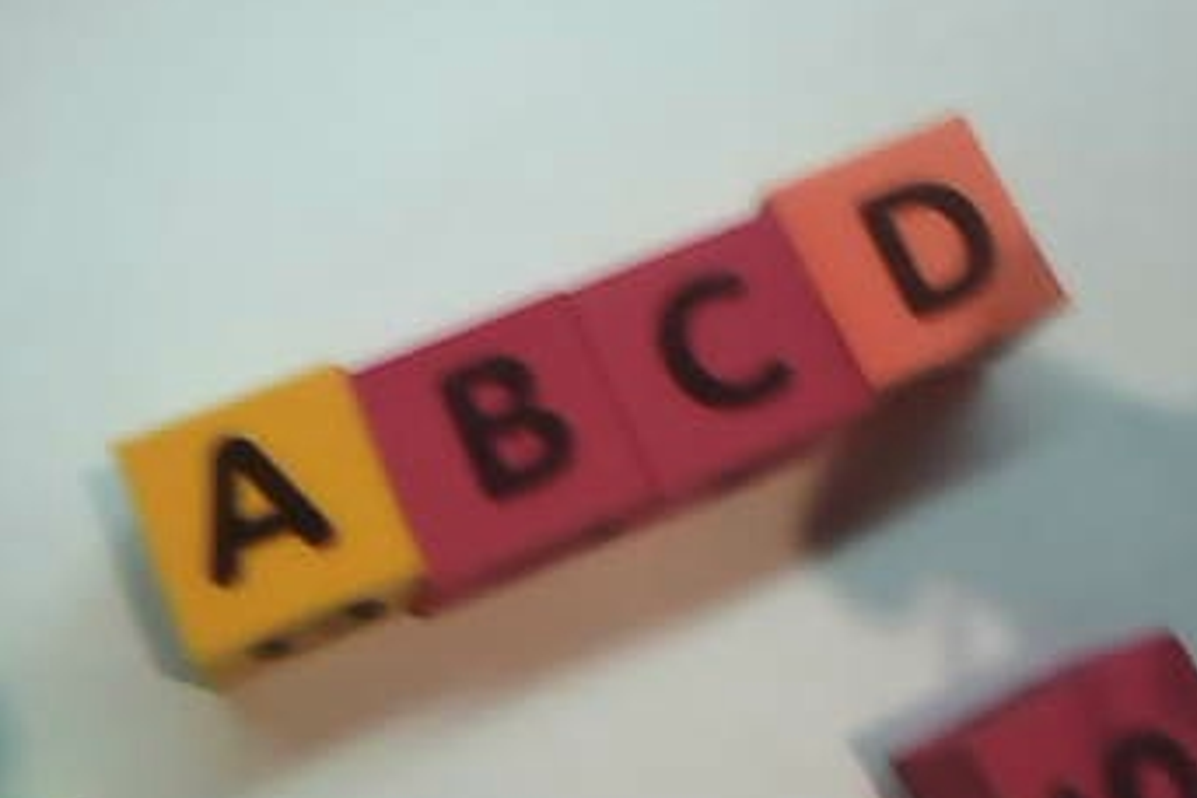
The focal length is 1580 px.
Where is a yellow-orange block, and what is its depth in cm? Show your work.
Location: (281, 540)
Endpoints: (226, 402), (314, 635)
Apparent size = √((314 − 226)² + (635 − 402)²) = 249 px
Real size ≈ 5.1 cm
Depth = focal length × real size / apparent size = 1580 × 5.1 / 249 = 32.4 cm
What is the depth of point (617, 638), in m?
0.371
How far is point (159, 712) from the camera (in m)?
0.361
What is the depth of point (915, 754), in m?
0.349
